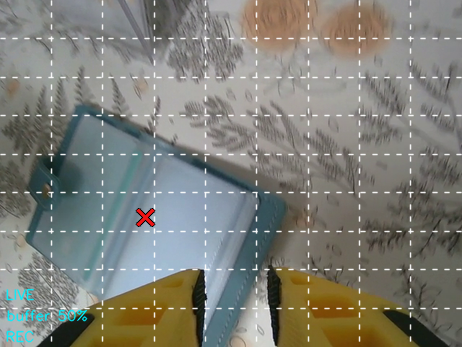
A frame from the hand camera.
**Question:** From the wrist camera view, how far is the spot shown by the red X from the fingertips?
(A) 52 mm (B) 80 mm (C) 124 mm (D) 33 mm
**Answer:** (B) 80 mm

